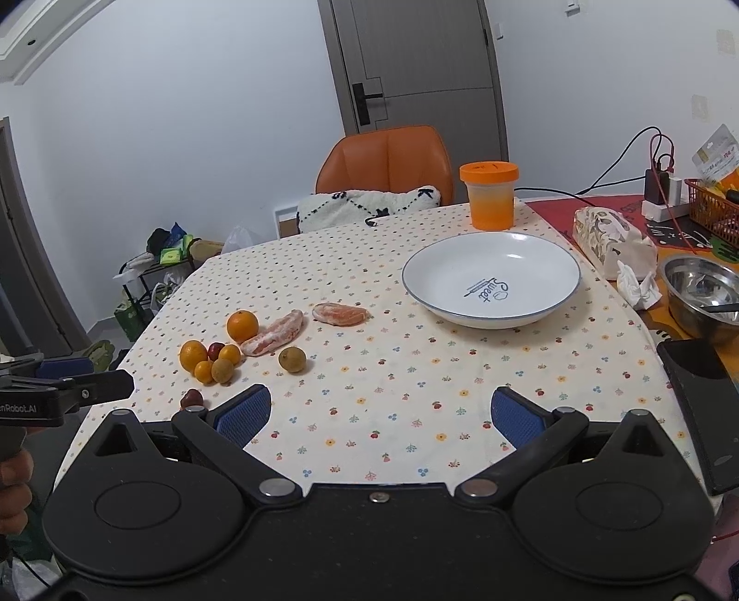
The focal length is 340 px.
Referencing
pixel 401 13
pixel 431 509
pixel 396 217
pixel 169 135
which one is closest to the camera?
pixel 431 509

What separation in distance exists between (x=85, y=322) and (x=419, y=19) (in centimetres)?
324.1

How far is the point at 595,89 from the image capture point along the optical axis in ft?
2.633

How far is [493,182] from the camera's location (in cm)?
49.9

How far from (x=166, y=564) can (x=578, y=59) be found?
1.379 m

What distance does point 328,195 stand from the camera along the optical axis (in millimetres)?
1061

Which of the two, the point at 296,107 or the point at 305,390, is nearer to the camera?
the point at 305,390

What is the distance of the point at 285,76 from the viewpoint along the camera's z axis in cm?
147.7

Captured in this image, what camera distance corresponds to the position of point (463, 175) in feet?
1.732

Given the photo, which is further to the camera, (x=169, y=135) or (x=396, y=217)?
(x=169, y=135)

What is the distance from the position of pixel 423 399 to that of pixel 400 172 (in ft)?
3.090

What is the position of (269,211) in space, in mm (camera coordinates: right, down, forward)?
(-635, -544, 1864)

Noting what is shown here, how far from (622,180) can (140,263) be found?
2.438m

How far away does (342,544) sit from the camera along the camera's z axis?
43mm

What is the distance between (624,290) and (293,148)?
177.0 cm

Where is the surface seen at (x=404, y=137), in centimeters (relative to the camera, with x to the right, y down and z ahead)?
(8.2, -55.1, 104.1)

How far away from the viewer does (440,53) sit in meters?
1.441

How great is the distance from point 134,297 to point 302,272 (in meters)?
2.096

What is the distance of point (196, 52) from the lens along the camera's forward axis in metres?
1.321

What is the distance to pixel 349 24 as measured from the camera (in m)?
1.338

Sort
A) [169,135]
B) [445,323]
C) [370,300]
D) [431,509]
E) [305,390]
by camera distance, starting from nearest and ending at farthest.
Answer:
[431,509], [305,390], [445,323], [370,300], [169,135]

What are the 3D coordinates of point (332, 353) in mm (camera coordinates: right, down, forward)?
(-49, 50, 359)

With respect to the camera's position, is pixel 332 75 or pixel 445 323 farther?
pixel 332 75
